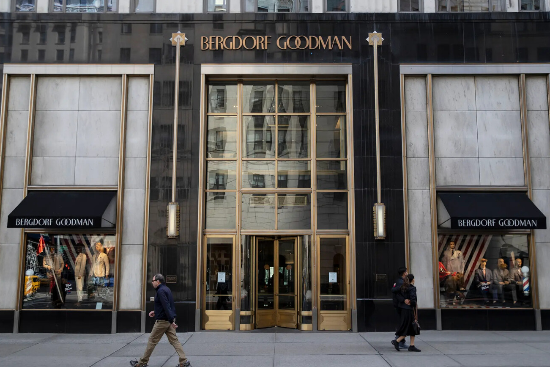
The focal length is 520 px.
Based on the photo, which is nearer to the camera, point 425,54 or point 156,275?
point 156,275

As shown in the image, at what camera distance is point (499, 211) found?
13687 millimetres

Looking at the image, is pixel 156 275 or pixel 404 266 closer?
pixel 156 275

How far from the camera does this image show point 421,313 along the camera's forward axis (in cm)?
1381

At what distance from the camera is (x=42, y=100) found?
14641mm

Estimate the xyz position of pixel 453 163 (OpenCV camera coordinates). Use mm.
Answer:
(5001, -567, 14515)

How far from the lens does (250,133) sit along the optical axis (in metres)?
15.0

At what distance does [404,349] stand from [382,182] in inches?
182

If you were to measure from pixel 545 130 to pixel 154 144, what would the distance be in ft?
35.8

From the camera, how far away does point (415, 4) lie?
15070mm

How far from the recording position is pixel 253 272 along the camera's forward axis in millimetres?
14394

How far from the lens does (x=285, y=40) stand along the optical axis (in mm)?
14832

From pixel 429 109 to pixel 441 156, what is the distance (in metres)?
1.37

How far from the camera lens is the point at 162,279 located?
9.91 m

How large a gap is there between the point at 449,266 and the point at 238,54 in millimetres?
8335

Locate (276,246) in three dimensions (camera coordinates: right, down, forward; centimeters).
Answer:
(5, 179, 1461)

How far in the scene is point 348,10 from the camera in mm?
15014

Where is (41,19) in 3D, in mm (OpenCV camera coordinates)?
(-6697, -4698, 14691)

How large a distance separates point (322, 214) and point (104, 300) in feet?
21.1

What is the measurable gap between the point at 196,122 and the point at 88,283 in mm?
5346
